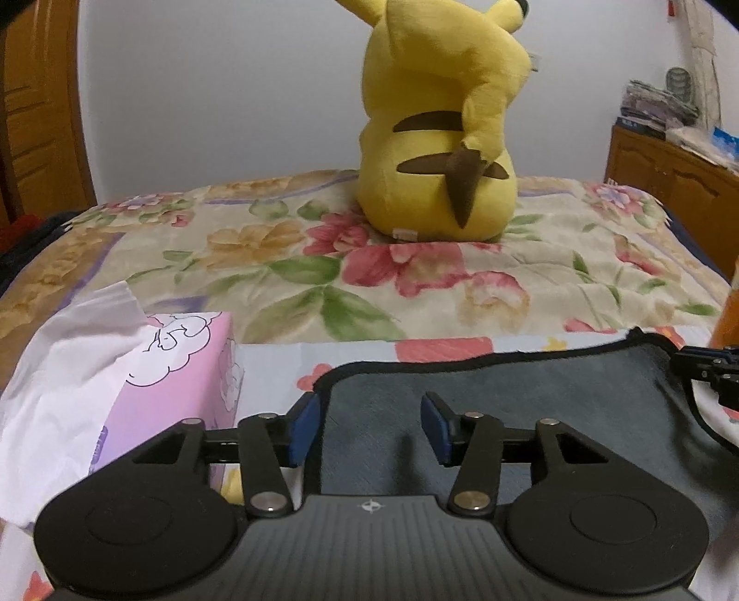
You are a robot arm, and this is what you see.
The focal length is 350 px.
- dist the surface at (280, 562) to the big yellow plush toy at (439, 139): 439 mm
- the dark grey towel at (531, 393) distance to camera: 212 mm
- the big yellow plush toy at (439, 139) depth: 381 mm
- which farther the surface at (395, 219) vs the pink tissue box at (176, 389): the surface at (395, 219)
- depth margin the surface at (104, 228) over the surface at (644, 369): 223 mm
